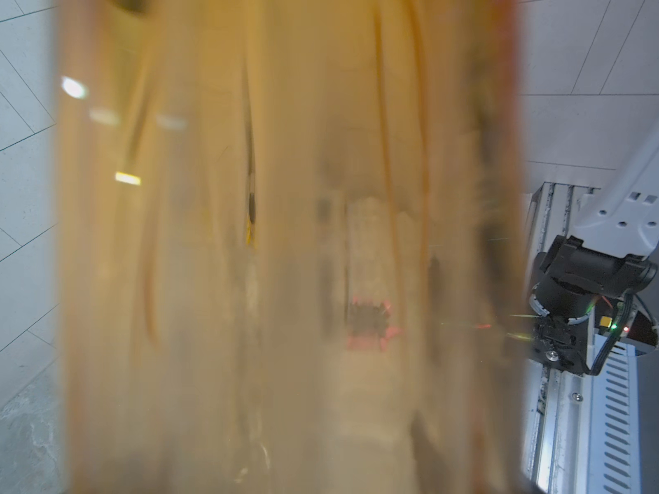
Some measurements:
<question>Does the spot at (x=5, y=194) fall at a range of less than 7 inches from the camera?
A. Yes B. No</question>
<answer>B.</answer>
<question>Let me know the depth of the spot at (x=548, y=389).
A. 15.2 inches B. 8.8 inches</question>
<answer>A.</answer>
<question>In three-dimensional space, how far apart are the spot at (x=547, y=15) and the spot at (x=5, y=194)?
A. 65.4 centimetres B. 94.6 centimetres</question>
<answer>B.</answer>
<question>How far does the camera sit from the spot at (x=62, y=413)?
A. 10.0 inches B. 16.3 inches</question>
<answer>B.</answer>
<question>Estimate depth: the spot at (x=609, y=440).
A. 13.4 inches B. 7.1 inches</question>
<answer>A.</answer>
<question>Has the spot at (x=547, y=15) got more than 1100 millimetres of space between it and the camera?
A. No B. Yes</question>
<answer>A.</answer>
